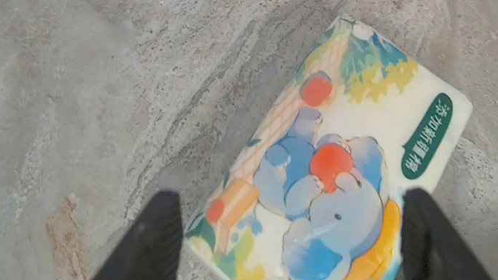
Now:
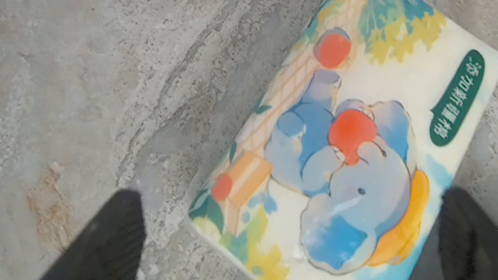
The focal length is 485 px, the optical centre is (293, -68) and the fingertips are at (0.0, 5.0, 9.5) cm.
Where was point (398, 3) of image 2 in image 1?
[375, 51]
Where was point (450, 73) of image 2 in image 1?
[420, 113]
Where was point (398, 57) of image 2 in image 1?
[374, 98]
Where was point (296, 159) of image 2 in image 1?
[280, 186]
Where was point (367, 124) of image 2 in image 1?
[344, 157]
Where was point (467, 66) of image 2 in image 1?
[436, 108]
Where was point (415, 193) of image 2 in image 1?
[387, 221]
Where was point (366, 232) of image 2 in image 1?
[341, 254]
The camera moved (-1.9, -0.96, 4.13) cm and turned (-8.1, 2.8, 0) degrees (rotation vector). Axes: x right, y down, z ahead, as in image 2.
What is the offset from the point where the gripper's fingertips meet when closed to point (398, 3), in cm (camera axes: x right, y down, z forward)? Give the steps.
In image 1: (375, 51)
Lens distortion: small
With the camera's turn undone = (375, 51) rotated by (8.1, -2.8, 0) degrees = (349, -20)
Parallax in x = 349 − 398 = -49 px
Pixels from centre = 349 − 293 = 56 px
Depth = (focal length × move right − pixels from centre × move ahead) ÷ parallax = (485 × (-1.9) − 56 × 4.13) ÷ (-49) = (-921.5 − 231.28) ÷ (-49) = -1152.78 ÷ (-49) = 23.5 cm
Right of the camera ≈ 5.1 cm
Down from the camera ≈ 3.2 cm
From the fingertips = (right, down, depth) − fingertips = (5.1, 3.2, 23.5) − (0.0, 5.0, 9.5) = (5.1, -1.8, 14.0) cm
Would the fingertips close on that exact spot? no
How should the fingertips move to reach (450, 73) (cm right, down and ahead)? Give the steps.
In image 1: (420, 113)
Lens distortion: small
With the camera's turn undone = (420, 113) rotated by (8.1, -2.8, 0) degrees = (390, 37)
Parallax in x = 390 − 450 = -60 px
Pixels from centre = 390 − 293 = 97 px
Depth = (focal length × move right − pixels from centre × move ahead) ÷ parallax = (485 × (-1.9) − 97 × 4.13) ÷ (-60) = (-921.5 − 400.61) ÷ (-60) = -1322.11 ÷ (-60) = 22.0 cm
Right of the camera ≈ 7.1 cm
Down from the camera ≈ 6.0 cm
From the fingertips = (right, down, depth) − fingertips = (7.1, 6.0, 22.0) − (0.0, 5.0, 9.5) = (7.1, 1.0, 12.5) cm
Would the fingertips close on that exact spot? no
